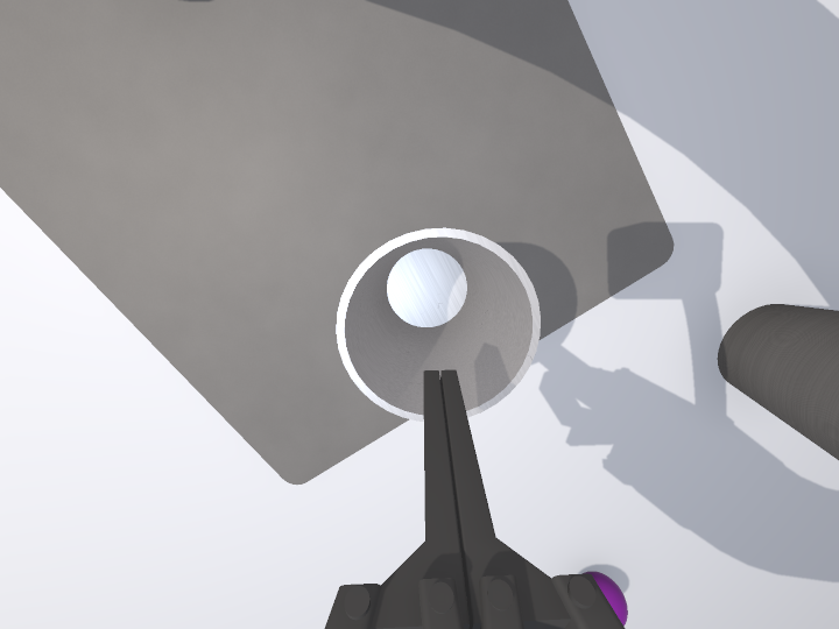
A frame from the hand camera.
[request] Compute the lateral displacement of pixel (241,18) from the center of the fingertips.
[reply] 87 mm left.
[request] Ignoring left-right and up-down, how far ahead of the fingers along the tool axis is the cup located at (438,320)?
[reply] About 85 mm.
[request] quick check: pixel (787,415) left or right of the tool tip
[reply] Right.
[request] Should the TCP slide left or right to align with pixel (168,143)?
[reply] Left.
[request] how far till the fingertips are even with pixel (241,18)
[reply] About 136 mm.
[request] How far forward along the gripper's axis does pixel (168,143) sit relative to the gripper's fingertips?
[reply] About 119 mm.
